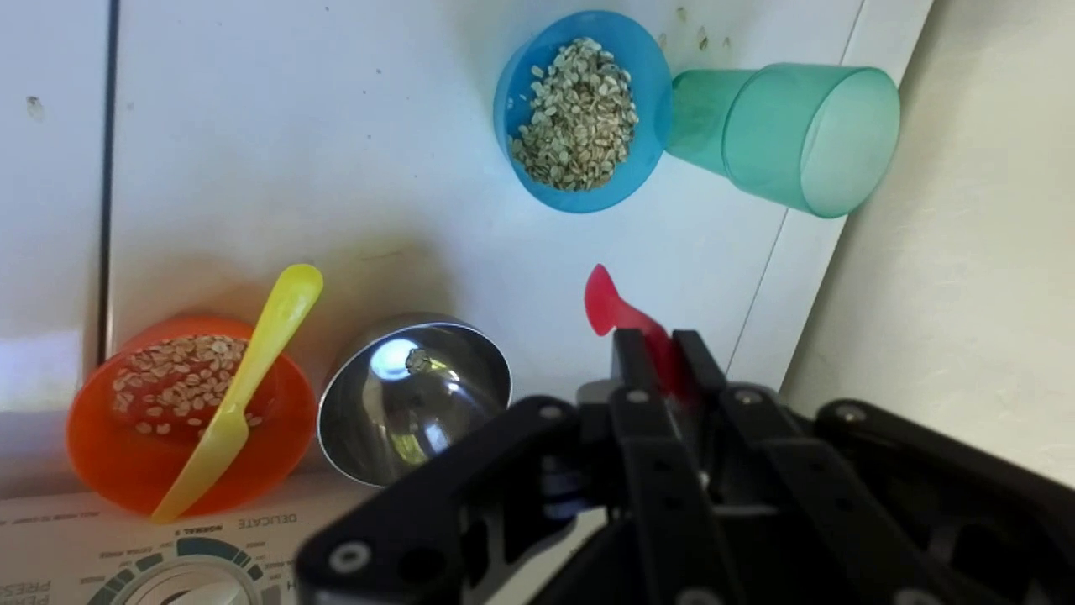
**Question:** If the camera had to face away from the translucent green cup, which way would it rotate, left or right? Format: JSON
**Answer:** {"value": "left"}

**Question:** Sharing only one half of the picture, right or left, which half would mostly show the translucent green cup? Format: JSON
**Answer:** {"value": "right"}

